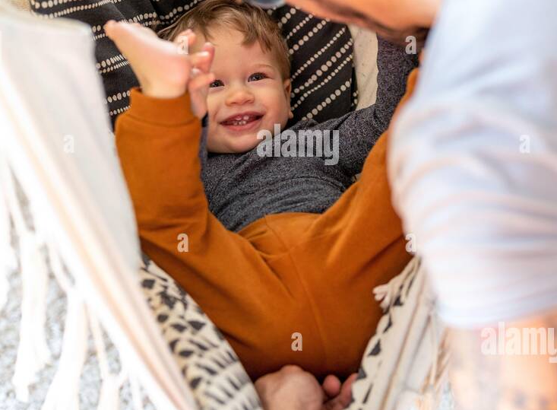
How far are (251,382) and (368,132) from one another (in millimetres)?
456

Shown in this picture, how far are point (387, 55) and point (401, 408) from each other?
0.47 meters

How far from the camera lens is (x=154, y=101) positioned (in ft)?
3.54

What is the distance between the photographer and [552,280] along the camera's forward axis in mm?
630

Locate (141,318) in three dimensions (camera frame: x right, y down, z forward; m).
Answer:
(-0.11, 0.10, 0.85)

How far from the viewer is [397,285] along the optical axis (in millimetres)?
1083

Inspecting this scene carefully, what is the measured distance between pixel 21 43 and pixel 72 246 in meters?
0.17

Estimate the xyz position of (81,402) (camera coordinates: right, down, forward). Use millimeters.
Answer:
(-296, 297, 1522)

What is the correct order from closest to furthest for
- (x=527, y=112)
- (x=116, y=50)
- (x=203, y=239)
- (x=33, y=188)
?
(x=527, y=112) → (x=33, y=188) → (x=203, y=239) → (x=116, y=50)

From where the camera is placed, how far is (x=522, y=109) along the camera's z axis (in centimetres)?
63

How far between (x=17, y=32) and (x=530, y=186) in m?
0.42

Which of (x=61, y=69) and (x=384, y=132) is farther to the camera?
(x=384, y=132)

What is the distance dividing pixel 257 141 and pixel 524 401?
84 centimetres

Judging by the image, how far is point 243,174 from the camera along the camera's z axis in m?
1.41

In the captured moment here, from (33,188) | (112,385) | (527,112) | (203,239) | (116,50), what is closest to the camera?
(527,112)

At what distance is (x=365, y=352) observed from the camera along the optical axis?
1.10 metres

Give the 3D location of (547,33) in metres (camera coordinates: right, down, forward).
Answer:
(0.17, -0.11, 0.64)

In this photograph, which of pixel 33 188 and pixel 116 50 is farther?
pixel 116 50

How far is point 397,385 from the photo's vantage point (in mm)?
1035

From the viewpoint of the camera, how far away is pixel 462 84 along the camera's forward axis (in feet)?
2.12

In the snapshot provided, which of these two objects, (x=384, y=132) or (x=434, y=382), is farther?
(x=384, y=132)

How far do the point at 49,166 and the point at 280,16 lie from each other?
858mm

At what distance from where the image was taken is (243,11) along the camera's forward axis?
4.90ft
